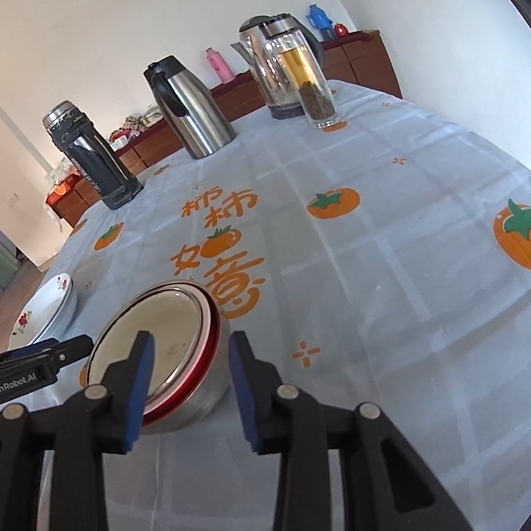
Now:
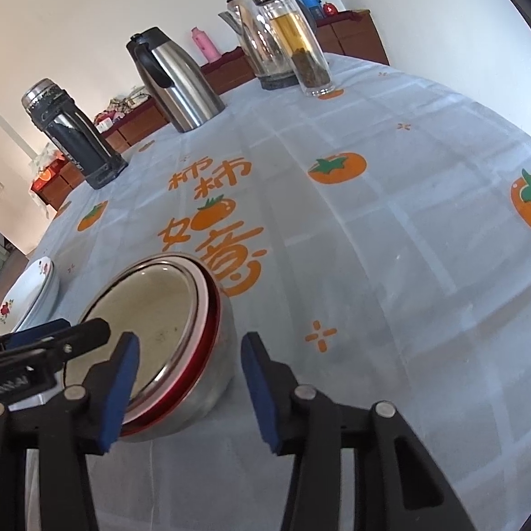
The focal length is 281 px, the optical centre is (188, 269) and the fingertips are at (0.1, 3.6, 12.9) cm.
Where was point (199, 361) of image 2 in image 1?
[200, 370]
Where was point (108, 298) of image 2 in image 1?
[127, 317]
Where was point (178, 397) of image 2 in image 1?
[184, 397]
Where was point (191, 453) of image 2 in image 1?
[192, 448]
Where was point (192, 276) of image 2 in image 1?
[199, 301]
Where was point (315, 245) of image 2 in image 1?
[307, 275]
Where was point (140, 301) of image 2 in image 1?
[155, 319]
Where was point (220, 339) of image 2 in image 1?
[219, 354]
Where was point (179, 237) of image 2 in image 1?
[190, 263]
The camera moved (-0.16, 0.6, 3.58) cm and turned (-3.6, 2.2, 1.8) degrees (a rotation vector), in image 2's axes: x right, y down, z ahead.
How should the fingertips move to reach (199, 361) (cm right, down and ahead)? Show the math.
In image 1: (200, 370)
Lens distortion: too large to triangulate
Estimated depth: about 12.3 cm
Right of the camera: about 0.5 cm
Down from the camera: about 4.2 cm
Offset = (right, down, depth) - fingertips = (0.5, 4.2, 12.3) - (0.1, 3.6, 12.9) = (0.4, 0.6, -0.6) cm
Between the fingers? yes
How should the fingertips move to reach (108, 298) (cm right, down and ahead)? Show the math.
In image 1: (127, 317)
Lens distortion: small
With the camera's turn undone = (127, 317) rotated by (3.6, -2.2, -1.8) degrees = (117, 301)
Parallax in x = 117 - 108 = 9 px, too small to triangulate
Estimated depth: about 20.0 cm
Right of the camera: about -5.9 cm
Down from the camera: about 2.1 cm
Offset = (right, down, depth) - fingertips = (-5.9, 2.1, 20.0) - (0.1, 3.6, 12.9) = (-6.0, -1.5, 7.1) cm
Between the fingers? no
